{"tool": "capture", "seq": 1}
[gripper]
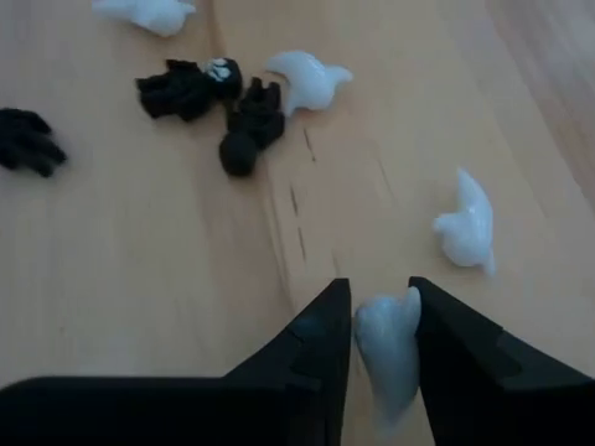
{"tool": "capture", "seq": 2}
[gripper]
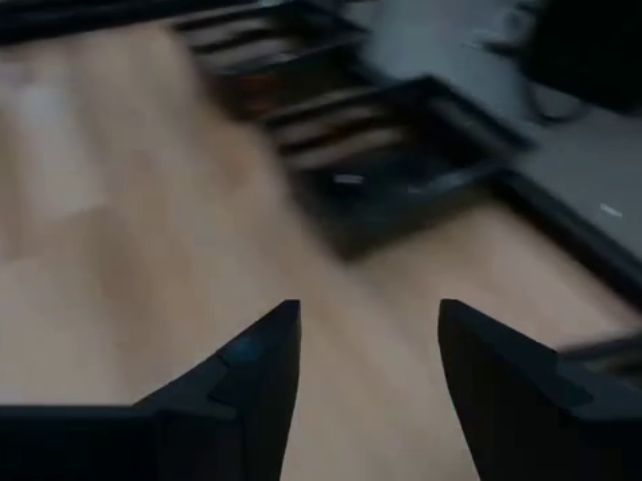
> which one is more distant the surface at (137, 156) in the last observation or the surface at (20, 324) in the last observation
From the camera's viewpoint, the farther of the surface at (137, 156) in the last observation and the surface at (20, 324) in the last observation is the surface at (137, 156) in the last observation.
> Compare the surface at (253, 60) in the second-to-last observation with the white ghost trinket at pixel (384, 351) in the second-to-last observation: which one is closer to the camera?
Between the surface at (253, 60) in the second-to-last observation and the white ghost trinket at pixel (384, 351) in the second-to-last observation, the one more in the foreground is the white ghost trinket at pixel (384, 351) in the second-to-last observation.
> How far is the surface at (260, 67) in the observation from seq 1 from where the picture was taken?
From the look of it, the surface at (260, 67) in the observation from seq 1 is 6.1 inches from the camera.
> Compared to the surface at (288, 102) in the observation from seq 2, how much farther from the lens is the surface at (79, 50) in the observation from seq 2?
Depth-wise, the surface at (79, 50) in the observation from seq 2 exceeds the surface at (288, 102) in the observation from seq 2 by 2.9 inches.
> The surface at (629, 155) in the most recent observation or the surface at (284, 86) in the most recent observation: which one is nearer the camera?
The surface at (629, 155) in the most recent observation and the surface at (284, 86) in the most recent observation differ in depth, and the closer of them is the surface at (284, 86) in the most recent observation.
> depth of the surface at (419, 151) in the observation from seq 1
Along the camera's viewing axis, the surface at (419, 151) in the observation from seq 1 is 5.5 inches out.
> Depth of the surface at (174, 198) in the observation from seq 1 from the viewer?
Relative to the camera, the surface at (174, 198) in the observation from seq 1 sits at a depth of 5.3 inches.
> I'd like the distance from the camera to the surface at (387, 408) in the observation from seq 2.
The photo places the surface at (387, 408) in the observation from seq 2 at a depth of 8.4 inches.
